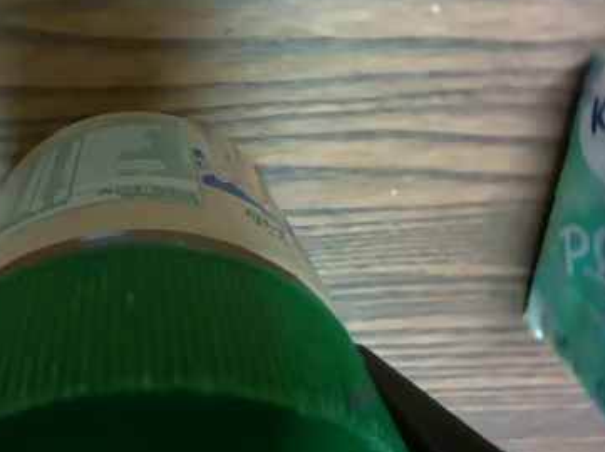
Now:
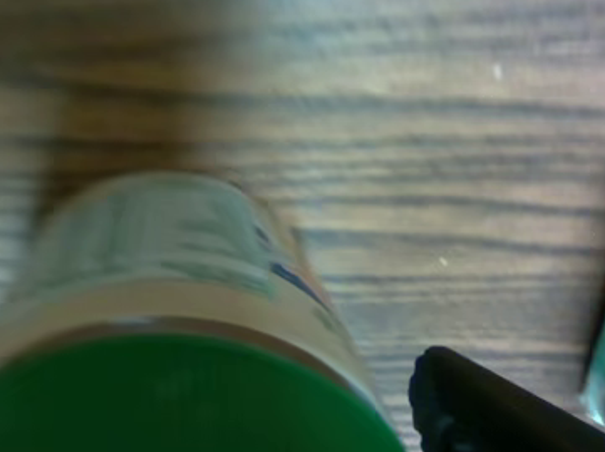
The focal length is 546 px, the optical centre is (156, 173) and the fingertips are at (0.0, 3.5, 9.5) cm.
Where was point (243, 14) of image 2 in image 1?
out of view
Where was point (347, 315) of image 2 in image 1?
[307, 247]
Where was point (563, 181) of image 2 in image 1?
[501, 111]
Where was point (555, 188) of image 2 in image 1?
[493, 118]
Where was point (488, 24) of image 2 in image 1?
out of view
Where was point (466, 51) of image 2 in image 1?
out of view
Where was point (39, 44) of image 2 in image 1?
out of view
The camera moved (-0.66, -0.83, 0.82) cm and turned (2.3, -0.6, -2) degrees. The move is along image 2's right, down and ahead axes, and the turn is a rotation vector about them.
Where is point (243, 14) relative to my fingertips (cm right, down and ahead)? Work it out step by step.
In image 1: out of view, so can't triangulate
Estimated depth ≈ 10.9 cm
Right of the camera = (x − centre x) × depth / focal length = (243 − 156) × 10.9 / 546 = 1.7 cm
Down from the camera = (y − centre y) × depth / focal length = (14 − 173) × 10.9 / 546 = -3.2 cm
From the fingertips = (right, down, depth) − fingertips = (1.7, -3.2, 10.9) − (0.0, 3.5, 9.5) = (1.7, -6.7, 1.4) cm
Between the fingers? no
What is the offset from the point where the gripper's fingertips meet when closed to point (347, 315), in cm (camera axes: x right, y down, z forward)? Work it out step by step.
In image 1: (307, 247)
Lens distortion: small
Without the rotation = (307, 247) rotated by (-2.3, 0.6, 2) degrees = (311, 275)
Disparity in y = 275 − 315 = -40 px
Pixels from centre = 275 − 173 = 102 px
Depth = (focal length × move down − pixels from centre × move ahead) / disparity = (546 × (-0.83) − 102 × 0.82) / (-40) = (-453.18 − 83.64) / (-40) = -536.82 / (-40) = 13.4 cm
Right of the camera = (x − centre x) × depth / focal length = (347 − 156) × 13.4 / 546 = 4.7 cm
Down from the camera = (y − centre y) × depth / focal length = (315 − 173) × 13.4 / 546 = 3.5 cm
From the fingertips = (right, down, depth) − fingertips = (4.7, 3.5, 13.4) − (0.0, 3.5, 9.5) = (4.7, 0.0, 3.9) cm
Between the fingers? no
